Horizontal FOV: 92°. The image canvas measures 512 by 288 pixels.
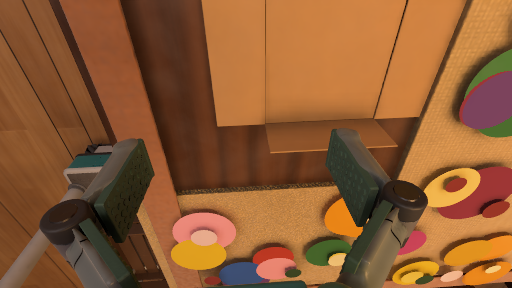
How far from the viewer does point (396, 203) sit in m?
0.088

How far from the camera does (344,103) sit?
30.7 cm

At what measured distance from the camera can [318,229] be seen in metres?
0.437

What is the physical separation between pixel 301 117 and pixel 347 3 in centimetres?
12.9

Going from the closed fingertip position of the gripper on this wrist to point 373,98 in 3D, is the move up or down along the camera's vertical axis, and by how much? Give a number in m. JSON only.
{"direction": "up", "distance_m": 0.059}

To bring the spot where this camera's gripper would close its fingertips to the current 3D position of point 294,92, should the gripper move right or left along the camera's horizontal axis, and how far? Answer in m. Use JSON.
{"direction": "right", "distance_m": 0.054}

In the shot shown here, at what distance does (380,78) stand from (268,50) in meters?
0.136

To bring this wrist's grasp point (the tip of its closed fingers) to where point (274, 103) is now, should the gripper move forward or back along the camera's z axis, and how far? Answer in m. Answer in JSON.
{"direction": "forward", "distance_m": 0.165}

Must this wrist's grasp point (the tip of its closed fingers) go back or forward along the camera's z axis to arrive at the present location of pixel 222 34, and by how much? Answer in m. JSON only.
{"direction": "forward", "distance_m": 0.115}

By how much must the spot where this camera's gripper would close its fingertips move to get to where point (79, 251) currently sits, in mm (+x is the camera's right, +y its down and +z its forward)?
(-49, 31, -54)

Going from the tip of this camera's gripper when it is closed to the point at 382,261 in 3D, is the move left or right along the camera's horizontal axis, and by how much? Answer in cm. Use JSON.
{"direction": "right", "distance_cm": 4.8}

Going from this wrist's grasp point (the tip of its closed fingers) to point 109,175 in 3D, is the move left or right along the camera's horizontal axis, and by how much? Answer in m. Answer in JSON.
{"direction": "left", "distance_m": 0.051}

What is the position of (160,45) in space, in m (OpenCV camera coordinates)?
(-0.098, -0.102, 0.258)

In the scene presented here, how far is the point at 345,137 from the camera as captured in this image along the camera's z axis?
0.122m

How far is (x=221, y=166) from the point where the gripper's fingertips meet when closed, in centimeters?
22.5

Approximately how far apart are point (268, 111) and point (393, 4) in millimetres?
166

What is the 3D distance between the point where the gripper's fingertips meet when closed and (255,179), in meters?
0.244

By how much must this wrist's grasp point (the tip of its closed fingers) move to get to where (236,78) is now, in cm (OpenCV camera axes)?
(-1.3, -7.7, 14.2)

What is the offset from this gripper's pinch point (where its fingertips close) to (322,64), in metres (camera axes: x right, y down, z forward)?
(0.082, -0.092, 0.141)

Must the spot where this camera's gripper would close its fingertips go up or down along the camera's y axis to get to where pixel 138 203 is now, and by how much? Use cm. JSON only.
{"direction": "down", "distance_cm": 2.4}
